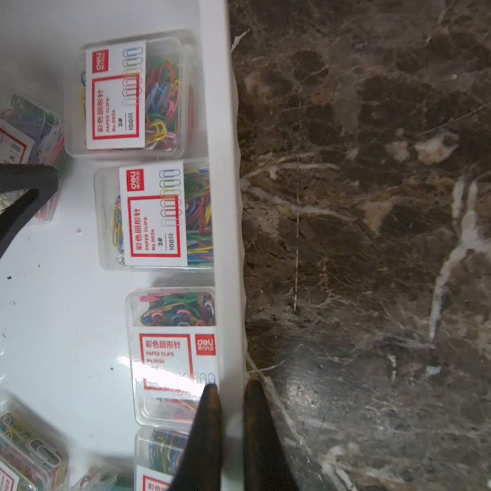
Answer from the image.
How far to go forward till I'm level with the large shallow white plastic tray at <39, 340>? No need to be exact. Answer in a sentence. The large shallow white plastic tray is 8 cm ahead.
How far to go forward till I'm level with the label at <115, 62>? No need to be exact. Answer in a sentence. The label at <115, 62> is 9 cm ahead.
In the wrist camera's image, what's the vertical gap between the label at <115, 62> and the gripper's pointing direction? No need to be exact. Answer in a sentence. Nudge it 10 cm up.
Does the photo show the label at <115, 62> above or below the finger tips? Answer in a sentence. In the photo, the label at <115, 62> is above the finger tips.
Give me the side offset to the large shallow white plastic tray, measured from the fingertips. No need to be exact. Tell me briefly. From here, 13 cm to the left.
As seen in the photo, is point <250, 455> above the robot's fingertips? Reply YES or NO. NO.
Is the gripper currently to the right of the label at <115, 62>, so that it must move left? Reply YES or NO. YES.
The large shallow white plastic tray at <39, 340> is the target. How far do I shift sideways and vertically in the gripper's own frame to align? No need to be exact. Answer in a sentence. To center the large shallow white plastic tray at <39, 340> on the tool axis, the gripper moves 13 cm to the left and 5 cm down.
